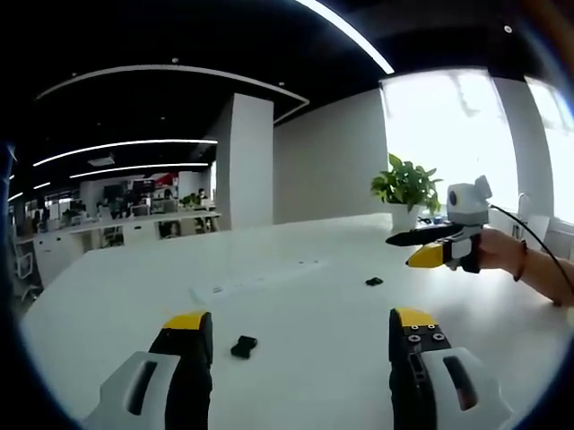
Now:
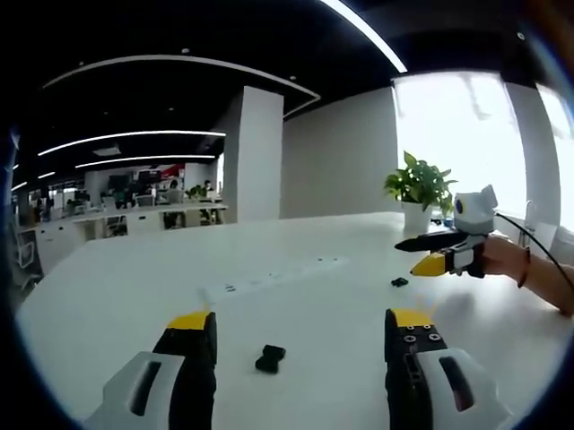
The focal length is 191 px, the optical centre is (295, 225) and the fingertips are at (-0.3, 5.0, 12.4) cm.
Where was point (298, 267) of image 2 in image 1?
[288, 269]
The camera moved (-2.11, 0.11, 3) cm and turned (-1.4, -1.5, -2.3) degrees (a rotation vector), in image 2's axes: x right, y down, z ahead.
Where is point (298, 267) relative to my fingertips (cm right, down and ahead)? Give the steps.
In image 1: (288, 269)
Lens distortion: small
With the camera's turn undone = (288, 269) rotated by (1.4, 1.5, 2.3) degrees = (291, 264)
Disparity in x = 291 − 298 = -7 px, too small to triangulate
Depth by eye ≈ 35.9 cm
Right of the camera ≈ 0.5 cm
Down from the camera ≈ 8.1 cm
From the fingertips = (right, down, depth) − fingertips = (0.5, 8.1, 35.9) − (-0.3, 5.0, 12.4) = (0.8, 3.1, 23.5) cm
Between the fingers? no
